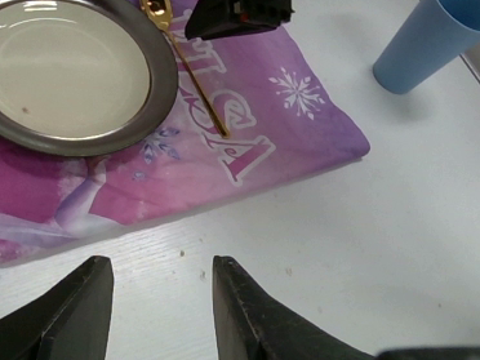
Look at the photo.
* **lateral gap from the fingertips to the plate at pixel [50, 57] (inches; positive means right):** -4.7
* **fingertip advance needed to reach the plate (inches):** 13.7
